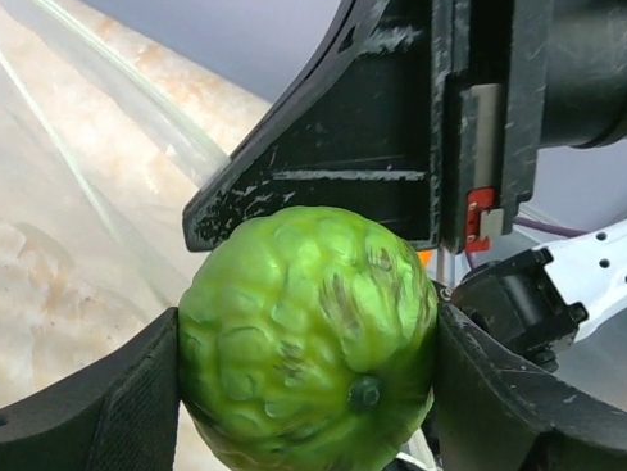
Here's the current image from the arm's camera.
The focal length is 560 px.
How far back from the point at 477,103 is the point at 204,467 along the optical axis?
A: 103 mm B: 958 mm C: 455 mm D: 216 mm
D
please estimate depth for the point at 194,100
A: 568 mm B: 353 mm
A
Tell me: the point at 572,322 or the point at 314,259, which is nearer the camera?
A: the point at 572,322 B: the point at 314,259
B
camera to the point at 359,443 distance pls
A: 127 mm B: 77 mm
A
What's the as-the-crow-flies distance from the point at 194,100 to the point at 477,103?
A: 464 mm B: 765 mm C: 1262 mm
A
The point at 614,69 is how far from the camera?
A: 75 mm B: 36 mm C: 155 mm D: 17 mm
C
